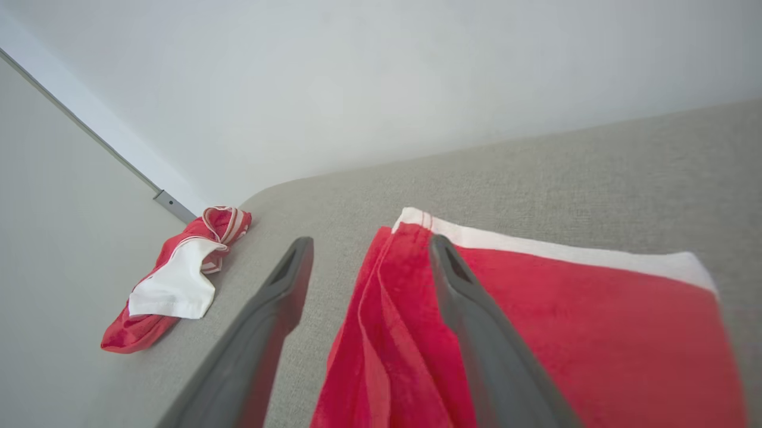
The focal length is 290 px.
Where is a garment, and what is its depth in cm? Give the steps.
Position in the image: (173, 295)
Edges: (135, 351), (232, 207)
Size in the image = √((232 − 135)² + (351 − 207)²) = 174 px
Actual size ≈ 23.0 cm
Depth = focal length × actual size ÷ size in the image = 290 × 23.0 ÷ 174 = 38.3 cm
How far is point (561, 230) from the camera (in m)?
0.20
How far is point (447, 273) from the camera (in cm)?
9.2
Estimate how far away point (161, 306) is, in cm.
37.2
